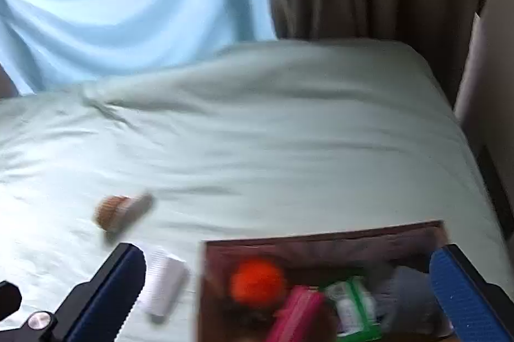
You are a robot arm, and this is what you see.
A gripper closing on the orange pompom needs an opening of about 7.4 cm.
Comparing how far the white folded cloth and the grey plush are from the camera, the nearer is the grey plush.
The straight-line distance between the orange pompom at (257, 281) and the white folded cloth at (166, 285) is 16.3 cm.
